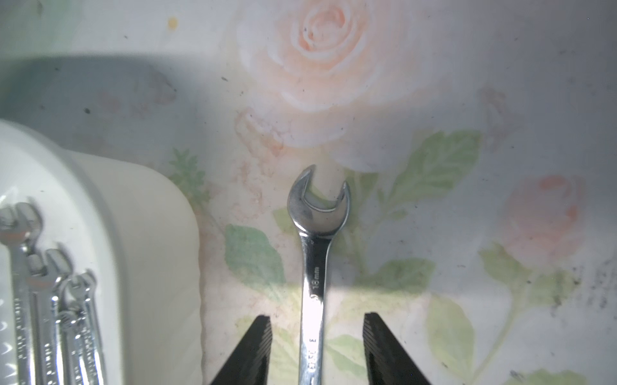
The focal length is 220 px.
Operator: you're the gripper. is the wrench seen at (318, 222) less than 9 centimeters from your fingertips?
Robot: Yes
